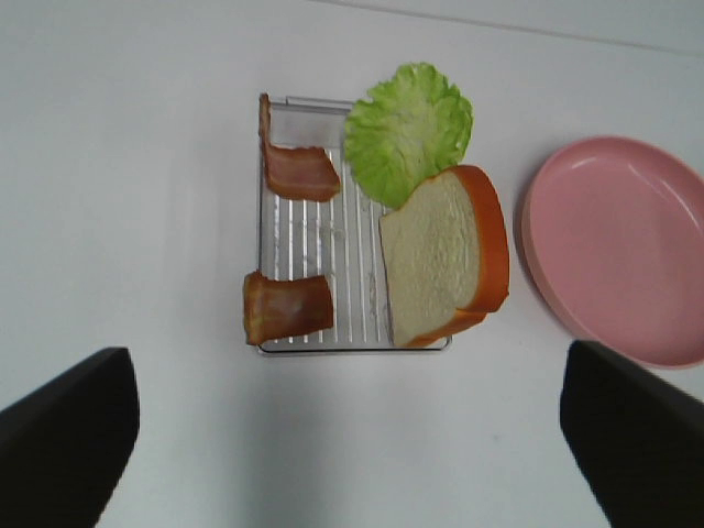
- the bacon at <301, 173> L-R distance from jaws: left 34 millimeters
- claw tip to the plate at <612, 220> distance: 439 millimeters
- remaining stroke from fingertips to the bacon at <301, 173>: 330 millimeters
